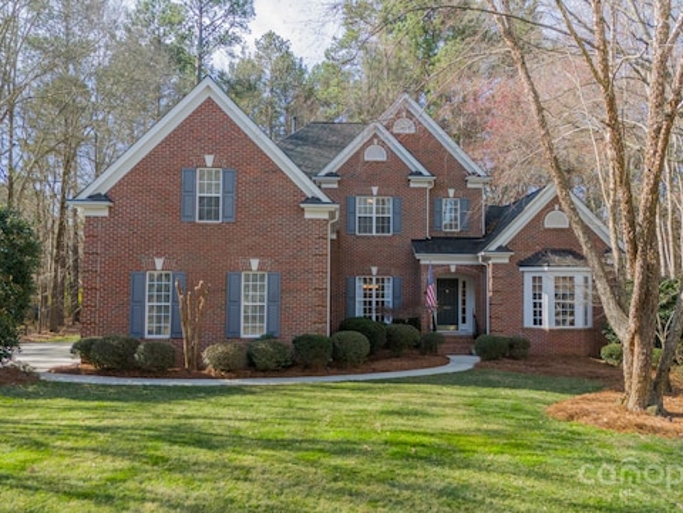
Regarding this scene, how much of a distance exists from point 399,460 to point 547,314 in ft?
42.0

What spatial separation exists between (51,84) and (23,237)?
48.2ft

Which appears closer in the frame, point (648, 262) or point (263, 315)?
point (648, 262)

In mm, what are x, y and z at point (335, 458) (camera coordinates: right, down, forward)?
(-68, 2332, 6539)

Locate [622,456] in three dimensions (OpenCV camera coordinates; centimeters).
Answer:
(344, 245, 671)

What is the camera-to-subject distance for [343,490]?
5633mm

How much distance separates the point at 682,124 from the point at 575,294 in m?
5.88

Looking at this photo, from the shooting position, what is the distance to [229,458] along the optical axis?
6.55m

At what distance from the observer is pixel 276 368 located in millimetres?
13512

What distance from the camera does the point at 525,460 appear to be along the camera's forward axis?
21.2 ft

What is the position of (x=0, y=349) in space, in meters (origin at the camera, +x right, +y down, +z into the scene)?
(-7.26, 1.99, 12.49)

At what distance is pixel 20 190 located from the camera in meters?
27.4

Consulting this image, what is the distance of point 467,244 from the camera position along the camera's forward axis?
67.0 feet

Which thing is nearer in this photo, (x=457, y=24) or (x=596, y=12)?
(x=596, y=12)

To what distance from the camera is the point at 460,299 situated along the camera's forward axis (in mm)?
21192

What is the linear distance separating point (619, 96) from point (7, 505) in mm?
15139

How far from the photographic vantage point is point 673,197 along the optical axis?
20911 millimetres

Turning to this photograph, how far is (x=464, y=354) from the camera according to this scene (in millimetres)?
18618

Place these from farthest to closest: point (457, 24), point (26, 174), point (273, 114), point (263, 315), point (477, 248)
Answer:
point (273, 114), point (26, 174), point (477, 248), point (263, 315), point (457, 24)

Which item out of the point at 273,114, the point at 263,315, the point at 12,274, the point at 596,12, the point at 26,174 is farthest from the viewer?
the point at 273,114

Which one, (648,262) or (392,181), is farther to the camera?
(392,181)

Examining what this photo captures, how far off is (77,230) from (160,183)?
2121 cm

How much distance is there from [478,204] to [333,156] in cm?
579
